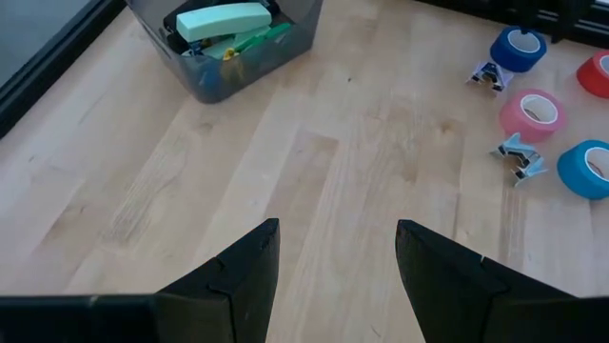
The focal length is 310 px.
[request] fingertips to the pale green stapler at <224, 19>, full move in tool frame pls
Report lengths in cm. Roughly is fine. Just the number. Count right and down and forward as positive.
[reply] [-11, -10, 29]
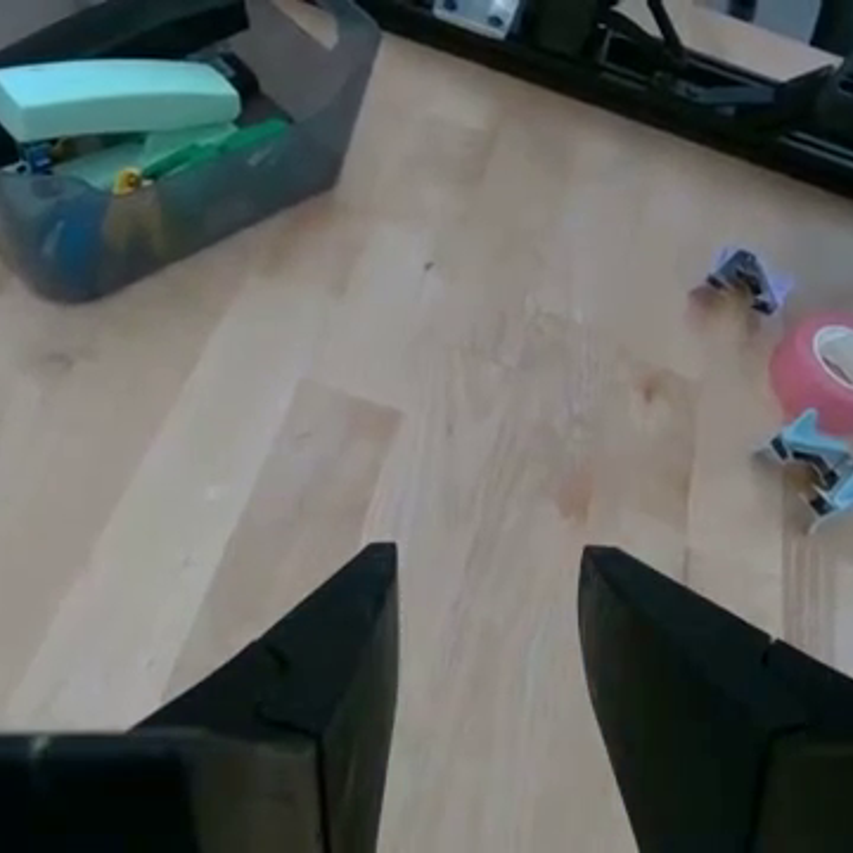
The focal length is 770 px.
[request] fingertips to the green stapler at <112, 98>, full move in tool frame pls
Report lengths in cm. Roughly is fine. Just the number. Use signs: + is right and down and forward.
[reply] [-15, -8, 28]
